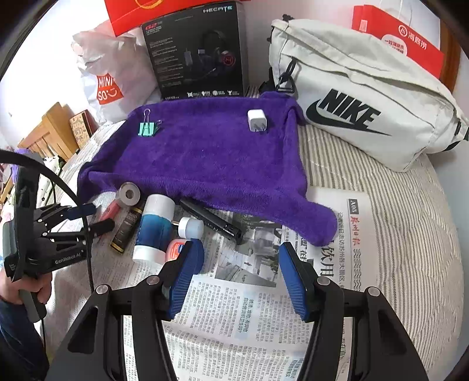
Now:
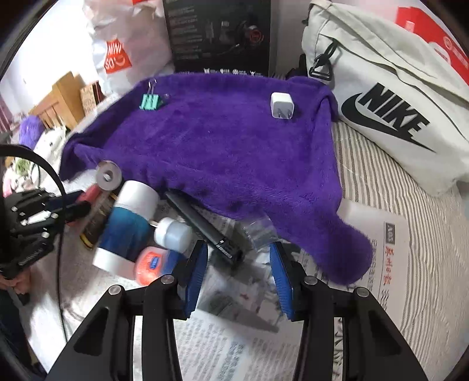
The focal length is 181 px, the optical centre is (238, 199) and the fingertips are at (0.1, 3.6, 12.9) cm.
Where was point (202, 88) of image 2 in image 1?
[189, 113]
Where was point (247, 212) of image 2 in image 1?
[241, 205]
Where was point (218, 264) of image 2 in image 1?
[226, 243]
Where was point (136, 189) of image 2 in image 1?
[159, 200]
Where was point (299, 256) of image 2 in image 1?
[281, 230]
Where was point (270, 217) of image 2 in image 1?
[257, 207]
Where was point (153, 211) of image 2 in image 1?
[173, 214]
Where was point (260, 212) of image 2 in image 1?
[250, 204]
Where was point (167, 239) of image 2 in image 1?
[187, 232]
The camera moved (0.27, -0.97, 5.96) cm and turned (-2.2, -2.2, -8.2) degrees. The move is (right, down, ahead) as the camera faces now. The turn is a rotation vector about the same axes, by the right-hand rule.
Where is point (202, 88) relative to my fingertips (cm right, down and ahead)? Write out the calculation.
In image 1: (189, 113)
Lens distortion: too large to triangulate
Estimated depth ~ 25.8 cm
Right of the camera ~ -6.0 cm
Down from the camera ~ -18.6 cm
Offset = (right, down, depth) - fingertips = (-6.0, -18.6, 25.8) - (0.1, 3.6, 12.9) = (-6.1, -22.2, 12.9) cm
Is that point where the fingertips would close? no
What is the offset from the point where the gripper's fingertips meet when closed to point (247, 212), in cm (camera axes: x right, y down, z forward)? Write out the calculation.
In image 1: (241, 205)
Lens distortion: small
With the camera's turn undone = (241, 205) rotated by (2.2, 2.2, 8.2) degrees = (248, 199)
Shift in y = 199 - 212 = -13 px
Pixels from centre = 199 - 199 = 0 px
Depth = (focal length * move down - pixels from centre * move ahead) / shift = (181 * (-0.97) - 0 * 5.96) / (-13) = (-175.57 - 0) / (-13) = -175.57 / (-13) = 13.5 cm
Right of the camera = (x - centre x) * depth / focal length = (247 - 238) * 13.5 / 181 = 0.7 cm
Down from the camera = (y - centre y) * depth / focal length = (212 - 199) * 13.5 / 181 = 1.0 cm
Offset = (right, down, depth) - fingertips = (0.7, 1.0, 13.5) - (0.1, 3.6, 12.9) = (0.6, -2.6, 0.6) cm
Is that point where the fingertips would close? no
